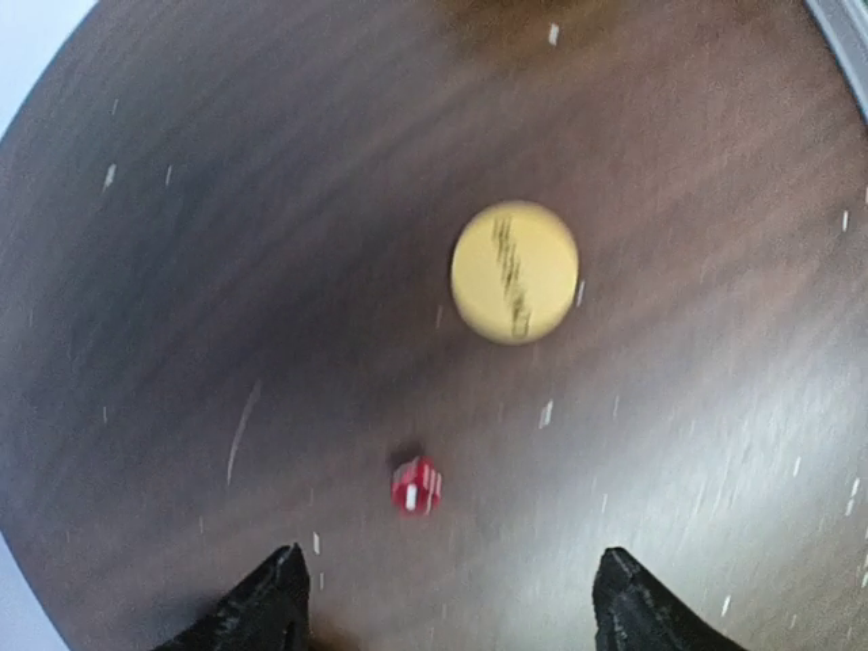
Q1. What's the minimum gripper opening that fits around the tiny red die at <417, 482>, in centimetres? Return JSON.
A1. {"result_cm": 2.0}

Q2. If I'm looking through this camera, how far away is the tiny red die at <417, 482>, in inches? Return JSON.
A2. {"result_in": 6.8}

